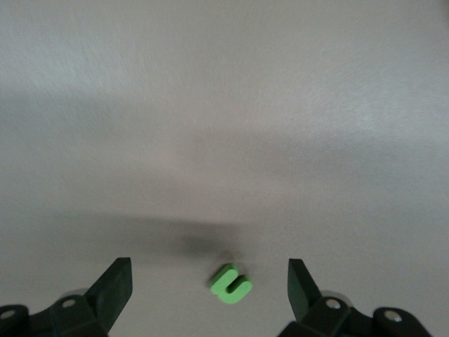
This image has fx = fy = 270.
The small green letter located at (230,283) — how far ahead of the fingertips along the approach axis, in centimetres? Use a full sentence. In the gripper's forward direction, the gap from the tips to the small green letter located at (230,283) measures 3.4 cm.
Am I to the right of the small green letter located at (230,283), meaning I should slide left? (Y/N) N
